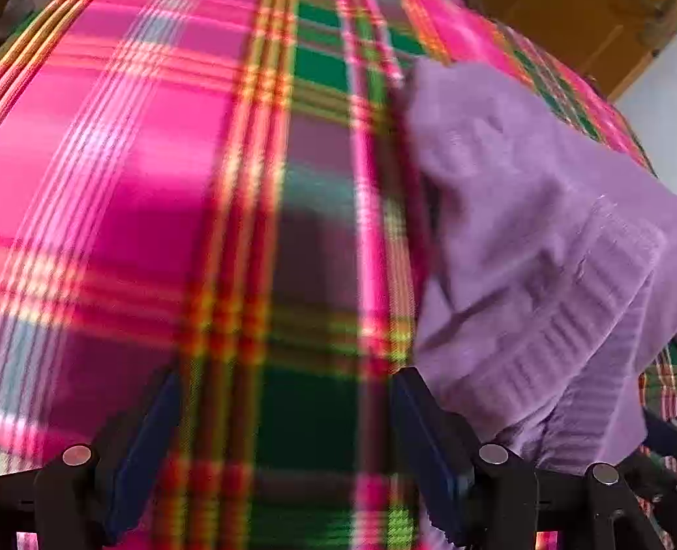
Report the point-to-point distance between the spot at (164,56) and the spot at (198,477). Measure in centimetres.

Estimated: 21.2 cm.

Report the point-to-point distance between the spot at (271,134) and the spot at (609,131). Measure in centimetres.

Estimated: 50.9 cm.

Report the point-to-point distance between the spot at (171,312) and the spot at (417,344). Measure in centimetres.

Estimated: 9.9 cm.

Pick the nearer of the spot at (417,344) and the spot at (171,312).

The spot at (171,312) is closer.

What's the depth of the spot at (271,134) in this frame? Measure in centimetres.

The depth is 19.0 cm.

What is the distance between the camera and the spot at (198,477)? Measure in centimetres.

The spot at (198,477) sits about 11.4 cm away.

